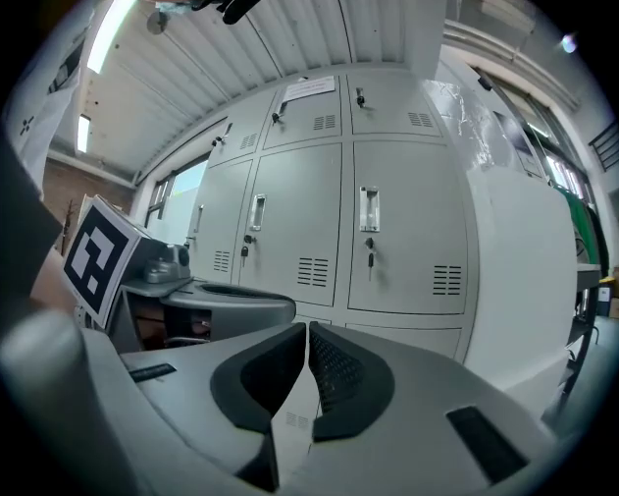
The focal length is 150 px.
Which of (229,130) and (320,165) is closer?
(320,165)

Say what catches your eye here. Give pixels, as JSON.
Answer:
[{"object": "paper label", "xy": [310, 88]}]

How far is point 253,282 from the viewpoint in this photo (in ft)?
1.19

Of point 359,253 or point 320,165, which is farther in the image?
point 320,165

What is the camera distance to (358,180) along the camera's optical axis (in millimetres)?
320

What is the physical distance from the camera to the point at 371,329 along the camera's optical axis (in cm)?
26.8

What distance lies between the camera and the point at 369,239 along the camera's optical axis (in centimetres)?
28.0

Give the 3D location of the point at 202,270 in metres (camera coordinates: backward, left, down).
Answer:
(-0.430, 0.359, 0.076)

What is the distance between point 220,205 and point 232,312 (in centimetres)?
47.1

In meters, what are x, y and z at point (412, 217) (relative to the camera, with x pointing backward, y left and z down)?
(-0.274, -0.217, -0.064)

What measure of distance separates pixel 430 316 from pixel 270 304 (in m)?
0.32

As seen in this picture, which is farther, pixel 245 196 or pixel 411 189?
pixel 245 196

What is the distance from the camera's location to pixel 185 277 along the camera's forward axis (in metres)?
0.11

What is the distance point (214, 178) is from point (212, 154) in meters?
0.16

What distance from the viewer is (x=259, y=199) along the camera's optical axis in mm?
395

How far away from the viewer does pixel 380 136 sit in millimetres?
318

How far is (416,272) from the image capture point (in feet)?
0.85

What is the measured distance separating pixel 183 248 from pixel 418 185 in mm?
422
